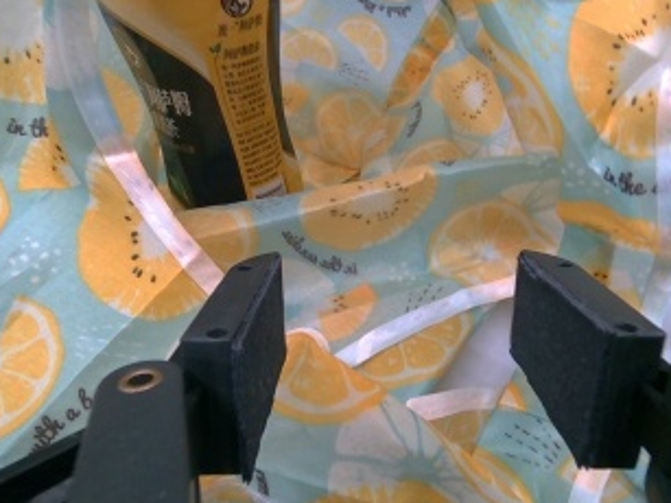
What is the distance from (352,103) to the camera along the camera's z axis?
0.269 metres

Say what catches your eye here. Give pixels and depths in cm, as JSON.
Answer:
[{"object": "bottle", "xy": [202, 90], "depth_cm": 16.6}, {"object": "pale ribbon handle", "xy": [411, 324], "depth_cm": 15.9}]

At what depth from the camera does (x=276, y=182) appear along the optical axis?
0.203 meters

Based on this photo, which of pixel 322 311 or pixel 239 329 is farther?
pixel 322 311

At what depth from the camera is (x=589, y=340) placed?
0.236 ft

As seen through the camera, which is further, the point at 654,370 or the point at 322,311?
the point at 322,311

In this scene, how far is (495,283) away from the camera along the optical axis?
0.167 m

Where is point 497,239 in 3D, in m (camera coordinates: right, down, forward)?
(0.060, -0.005, 0.174)

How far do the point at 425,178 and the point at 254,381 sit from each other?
102mm

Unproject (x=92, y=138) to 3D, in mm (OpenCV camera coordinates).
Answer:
(-68, -32, 138)

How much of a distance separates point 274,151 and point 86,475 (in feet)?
0.523

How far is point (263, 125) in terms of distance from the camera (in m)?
0.185

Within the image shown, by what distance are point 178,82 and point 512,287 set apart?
136 mm

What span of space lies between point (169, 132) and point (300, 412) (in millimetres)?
116

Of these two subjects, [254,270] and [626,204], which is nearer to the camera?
[254,270]

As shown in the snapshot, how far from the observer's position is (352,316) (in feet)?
0.543

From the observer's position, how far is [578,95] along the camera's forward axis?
0.399ft

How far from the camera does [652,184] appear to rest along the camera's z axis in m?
0.114
